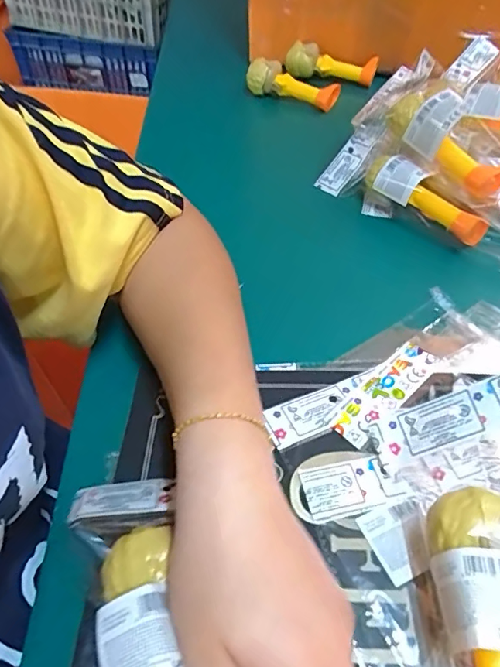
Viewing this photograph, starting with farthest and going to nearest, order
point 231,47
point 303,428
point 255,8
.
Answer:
point 231,47, point 255,8, point 303,428

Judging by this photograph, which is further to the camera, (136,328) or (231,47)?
(231,47)

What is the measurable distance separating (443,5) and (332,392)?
602 millimetres

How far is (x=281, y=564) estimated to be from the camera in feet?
0.67

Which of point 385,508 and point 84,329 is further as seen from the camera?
point 84,329

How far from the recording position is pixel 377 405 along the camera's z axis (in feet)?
1.09

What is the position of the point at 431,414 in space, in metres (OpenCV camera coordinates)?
(0.109, 0.048, 0.299)

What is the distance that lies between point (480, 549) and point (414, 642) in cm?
6.0

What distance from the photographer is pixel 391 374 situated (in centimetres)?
35.1

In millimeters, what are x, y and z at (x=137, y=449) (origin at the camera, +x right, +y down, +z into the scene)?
(-71, 73, 316)

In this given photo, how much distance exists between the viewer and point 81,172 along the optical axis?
28.0cm

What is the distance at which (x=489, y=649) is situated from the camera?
204mm

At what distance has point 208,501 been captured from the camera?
21.2cm

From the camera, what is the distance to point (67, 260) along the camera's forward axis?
0.933ft

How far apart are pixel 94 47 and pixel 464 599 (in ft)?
7.59

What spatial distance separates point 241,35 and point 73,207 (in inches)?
45.58

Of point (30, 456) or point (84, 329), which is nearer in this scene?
point (30, 456)

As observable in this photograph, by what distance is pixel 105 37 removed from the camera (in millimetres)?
1961

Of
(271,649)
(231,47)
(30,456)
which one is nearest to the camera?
(271,649)

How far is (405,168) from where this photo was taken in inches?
18.62

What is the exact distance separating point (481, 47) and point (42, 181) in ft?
1.74

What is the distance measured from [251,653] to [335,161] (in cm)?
48.4

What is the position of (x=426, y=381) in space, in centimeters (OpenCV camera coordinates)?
(12.4, 3.4, 35.1)
